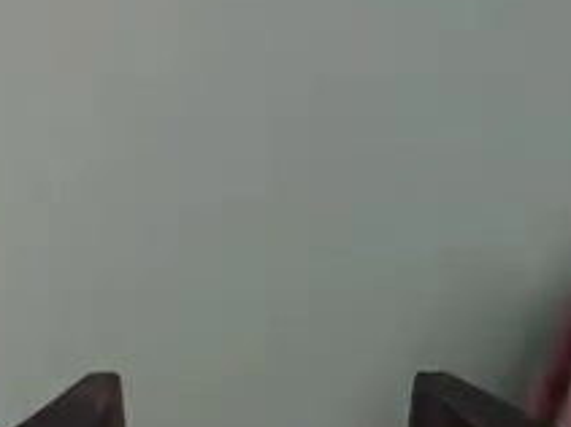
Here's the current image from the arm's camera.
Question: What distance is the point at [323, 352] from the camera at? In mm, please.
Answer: 269 millimetres

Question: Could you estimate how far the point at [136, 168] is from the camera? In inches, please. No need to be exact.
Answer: 10 inches

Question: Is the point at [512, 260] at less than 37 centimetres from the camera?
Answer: yes

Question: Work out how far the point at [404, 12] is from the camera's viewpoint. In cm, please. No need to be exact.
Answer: 28 centimetres

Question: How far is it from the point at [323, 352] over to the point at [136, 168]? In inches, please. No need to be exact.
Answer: 3 inches

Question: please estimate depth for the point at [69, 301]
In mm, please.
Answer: 252 millimetres

